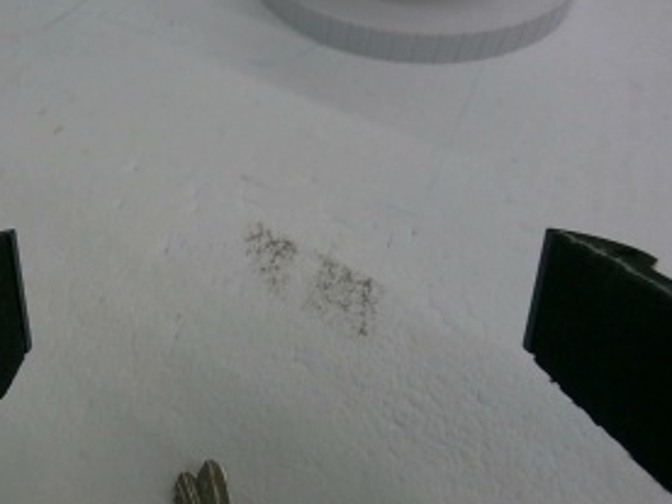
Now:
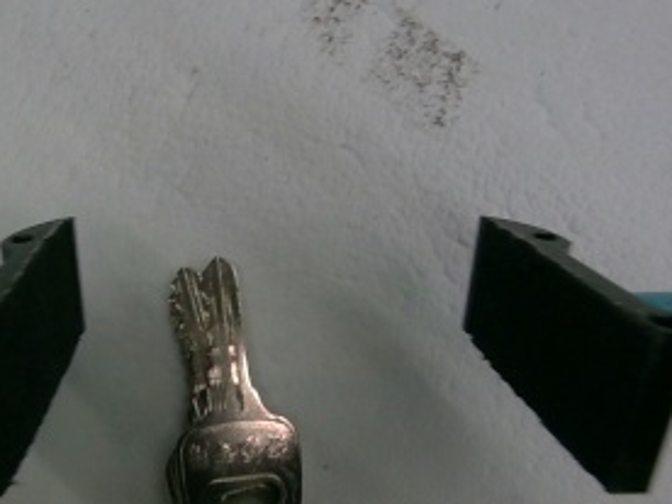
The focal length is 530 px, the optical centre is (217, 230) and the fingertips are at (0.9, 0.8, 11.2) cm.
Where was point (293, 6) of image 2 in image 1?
[245, 262]
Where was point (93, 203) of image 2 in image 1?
[108, 429]
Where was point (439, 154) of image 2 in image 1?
[367, 356]
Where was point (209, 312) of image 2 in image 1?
out of view
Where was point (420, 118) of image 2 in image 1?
[348, 330]
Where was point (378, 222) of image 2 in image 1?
[330, 416]
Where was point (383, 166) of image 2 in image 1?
[327, 371]
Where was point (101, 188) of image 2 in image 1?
[113, 415]
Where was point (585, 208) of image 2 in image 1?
[485, 382]
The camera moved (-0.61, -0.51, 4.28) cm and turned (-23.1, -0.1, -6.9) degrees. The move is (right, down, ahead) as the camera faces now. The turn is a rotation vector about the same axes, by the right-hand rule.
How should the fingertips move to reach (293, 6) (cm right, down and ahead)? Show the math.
Match in image 1: (245, 262)
Lens distortion: small
Without the rotation = (245, 262) rotated by (23.1, 0.1, 6.9) degrees = (257, 45)
Disparity in y = 45 - 6 = 39 px
Pixels from centre = 45 - 230 = -185 px
Depth = (focal length × move down - pixels from centre × move ahead) / disparity = (530 × (-0.51) - (-185) × 4.28) / 39 = (-270.3 - (-791.8)) / 39 = 521.5 / 39 = 13.4 cm
Right of the camera = (x - centre x) × depth / focal length = (293 - 217) × 13.4 / 530 = 1.9 cm
Down from the camera = (y - centre y) × depth / focal length = (6 - 230) × 13.4 / 530 = -5.7 cm
From the fingertips = (right, down, depth) - fingertips = (1.9, -5.7, 13.4) - (0.9, 0.8, 11.2) = (1.0, -6.5, 2.2) cm
If I closed now, would that point be between the fingertips? no
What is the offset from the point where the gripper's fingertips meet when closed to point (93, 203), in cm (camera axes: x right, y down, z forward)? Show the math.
Match in image 1: (108, 429)
Lens distortion: small, but the parallax is too slight for a reliable depth
Depth by eye ≈ 11.9 cm
Right of the camera = (x - centre x) × depth / focal length = (93 - 217) × 11.9 / 530 = -2.8 cm
Down from the camera = (y - centre y) × depth / focal length = (203 - 230) × 11.9 / 530 = -0.6 cm
From the fingertips = (right, down, depth) - fingertips = (-2.8, -0.6, 11.9) - (0.9, 0.8, 11.2) = (-3.7, -1.4, 0.7) cm
If I closed now, would that point be between the fingertips? maybe
